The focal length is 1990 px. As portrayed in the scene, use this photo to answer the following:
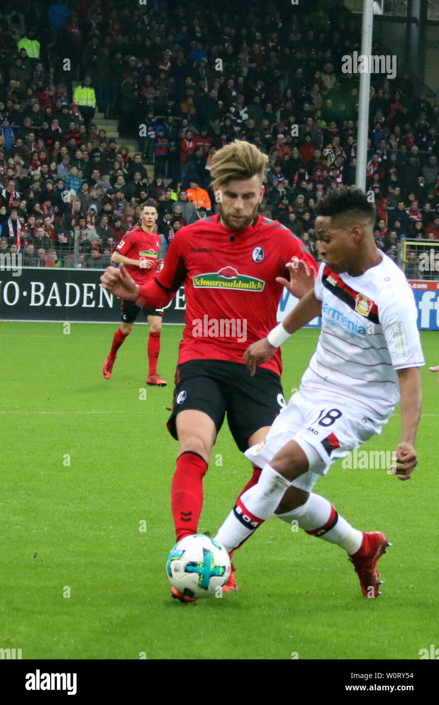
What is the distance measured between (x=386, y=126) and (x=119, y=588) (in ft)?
159

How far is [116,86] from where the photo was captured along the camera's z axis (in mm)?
53250

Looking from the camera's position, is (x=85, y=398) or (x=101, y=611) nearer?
(x=101, y=611)

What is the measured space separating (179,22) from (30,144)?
11422mm

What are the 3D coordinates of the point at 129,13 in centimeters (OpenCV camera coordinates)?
(-252, -942, 5553)

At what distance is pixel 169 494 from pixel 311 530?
4.31 meters

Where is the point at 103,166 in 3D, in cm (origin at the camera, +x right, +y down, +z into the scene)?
(-276, -443, 4744)

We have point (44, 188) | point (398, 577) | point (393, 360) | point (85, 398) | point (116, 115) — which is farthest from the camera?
point (116, 115)

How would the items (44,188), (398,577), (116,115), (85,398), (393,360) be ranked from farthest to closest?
(116,115) > (44,188) > (85,398) > (398,577) > (393,360)

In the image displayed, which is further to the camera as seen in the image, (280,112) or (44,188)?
(280,112)

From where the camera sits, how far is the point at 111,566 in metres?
9.99

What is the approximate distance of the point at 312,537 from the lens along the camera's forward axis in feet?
38.3

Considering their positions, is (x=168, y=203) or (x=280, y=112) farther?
(x=280, y=112)

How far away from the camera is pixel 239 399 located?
981 centimetres

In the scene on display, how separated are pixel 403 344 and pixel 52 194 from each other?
37351 mm

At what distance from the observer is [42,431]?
1817cm

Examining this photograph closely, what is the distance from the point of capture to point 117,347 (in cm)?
2567

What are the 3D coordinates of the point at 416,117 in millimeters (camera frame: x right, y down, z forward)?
(5726, -6831, 57969)

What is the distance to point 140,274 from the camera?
1078 inches

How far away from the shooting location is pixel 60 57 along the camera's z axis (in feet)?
172

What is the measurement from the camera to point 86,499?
42.6 ft

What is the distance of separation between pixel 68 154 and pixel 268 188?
4.91 m

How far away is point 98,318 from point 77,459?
2745cm
